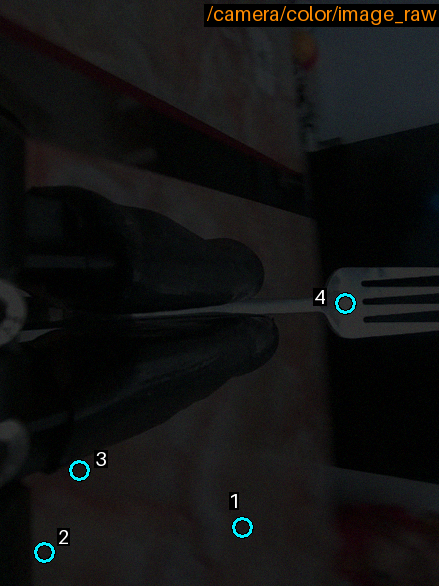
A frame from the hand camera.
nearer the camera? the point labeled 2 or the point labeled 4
point labeled 4
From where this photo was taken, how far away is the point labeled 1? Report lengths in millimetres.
458
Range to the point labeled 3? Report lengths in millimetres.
262
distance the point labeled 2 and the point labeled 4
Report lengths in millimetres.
251
